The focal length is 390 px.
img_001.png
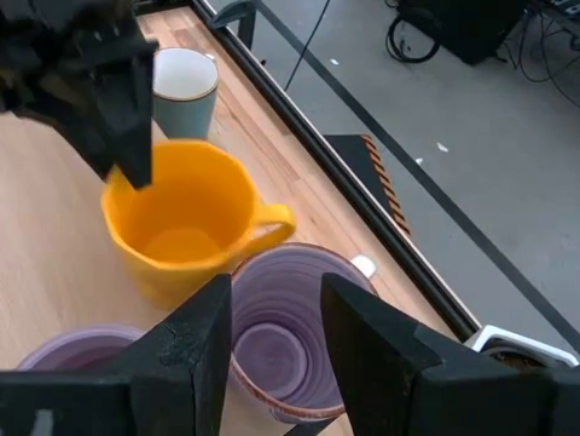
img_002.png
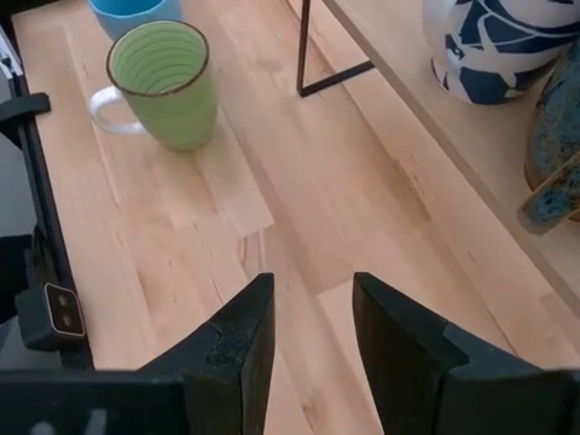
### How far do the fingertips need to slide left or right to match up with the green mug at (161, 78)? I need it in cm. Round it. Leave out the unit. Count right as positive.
-13

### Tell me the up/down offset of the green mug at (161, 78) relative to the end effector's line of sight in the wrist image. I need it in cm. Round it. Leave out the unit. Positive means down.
-5

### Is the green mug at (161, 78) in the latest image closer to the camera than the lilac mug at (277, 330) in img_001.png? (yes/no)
no

